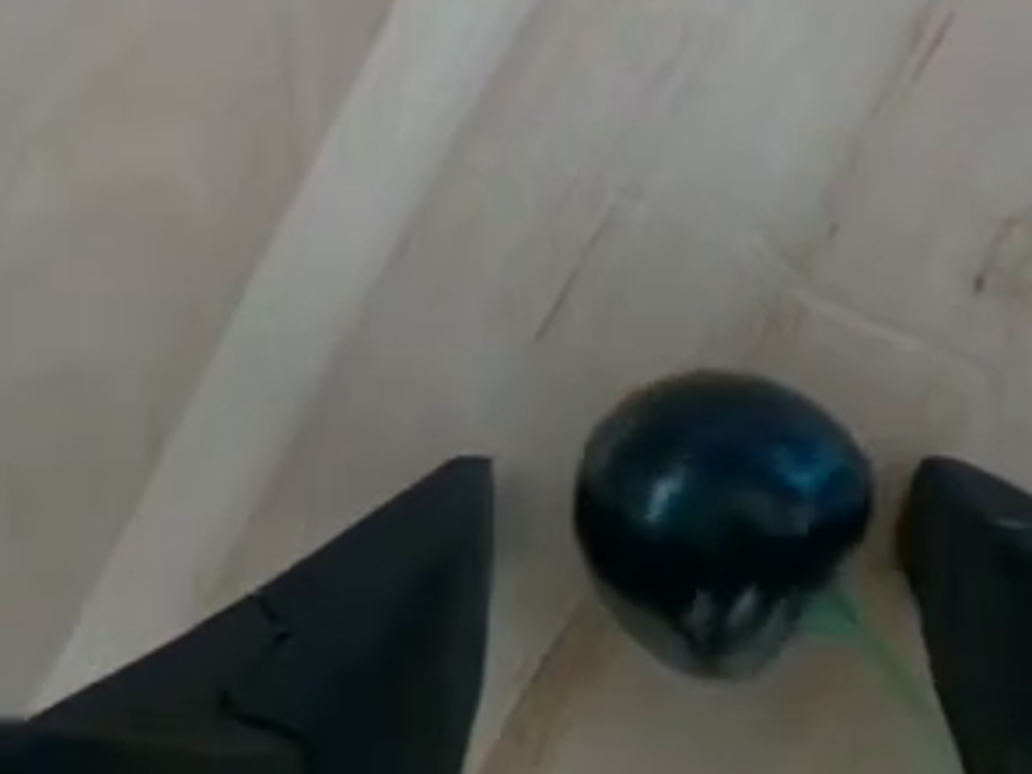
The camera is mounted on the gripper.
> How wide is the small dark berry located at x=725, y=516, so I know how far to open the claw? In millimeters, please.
About 24 mm.
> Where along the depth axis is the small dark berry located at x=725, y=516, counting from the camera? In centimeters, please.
About 9 cm.
